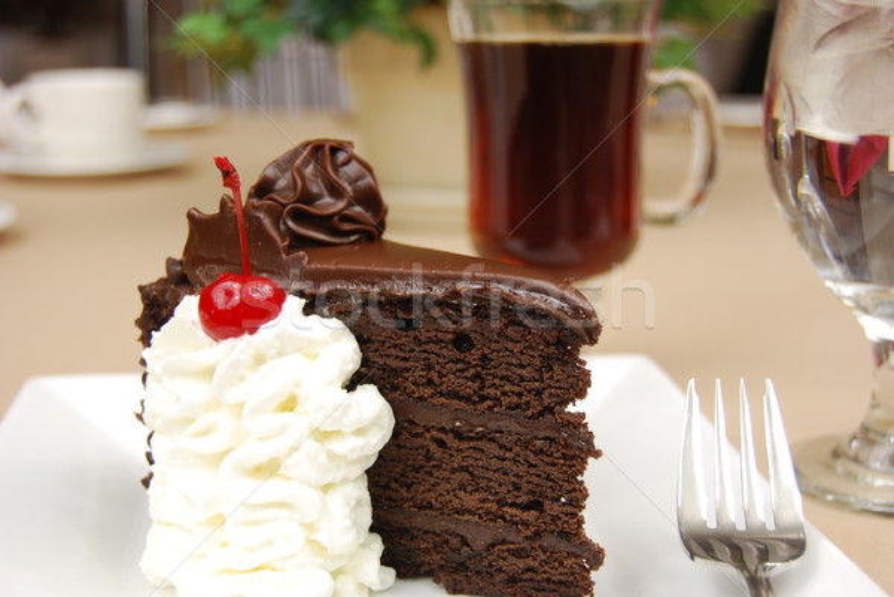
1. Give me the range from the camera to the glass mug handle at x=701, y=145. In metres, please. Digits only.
0.585
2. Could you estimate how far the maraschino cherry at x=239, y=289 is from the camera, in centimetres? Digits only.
40.0
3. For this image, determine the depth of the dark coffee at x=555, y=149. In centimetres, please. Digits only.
54.4
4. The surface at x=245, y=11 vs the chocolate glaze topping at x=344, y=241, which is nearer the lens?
chocolate glaze topping at x=344, y=241
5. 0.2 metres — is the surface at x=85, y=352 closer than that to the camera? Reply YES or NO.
NO.
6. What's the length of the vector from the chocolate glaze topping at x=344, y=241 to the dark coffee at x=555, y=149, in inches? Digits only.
5.3
